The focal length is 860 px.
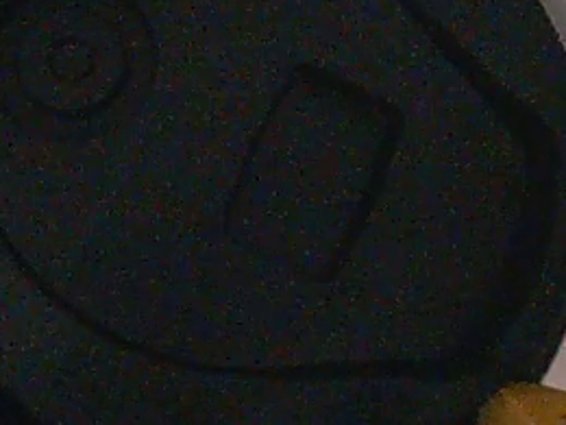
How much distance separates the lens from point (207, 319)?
4.17 inches

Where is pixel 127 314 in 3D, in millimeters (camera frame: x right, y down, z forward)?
(-19, 12, 104)

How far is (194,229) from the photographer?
0.351ft

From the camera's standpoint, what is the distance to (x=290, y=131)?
4.32 inches

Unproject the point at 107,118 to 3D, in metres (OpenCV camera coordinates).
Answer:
(-0.022, -0.012, 0.106)

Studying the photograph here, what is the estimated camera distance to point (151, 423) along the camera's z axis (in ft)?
0.34

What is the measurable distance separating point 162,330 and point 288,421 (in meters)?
0.02

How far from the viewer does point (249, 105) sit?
11.0 cm

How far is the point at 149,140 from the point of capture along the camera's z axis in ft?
0.35

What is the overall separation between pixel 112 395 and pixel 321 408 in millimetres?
25

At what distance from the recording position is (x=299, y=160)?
110 millimetres

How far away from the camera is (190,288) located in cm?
10.6

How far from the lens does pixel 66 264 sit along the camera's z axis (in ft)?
0.34

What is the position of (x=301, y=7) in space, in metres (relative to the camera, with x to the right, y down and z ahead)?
(0.002, -0.027, 0.113)
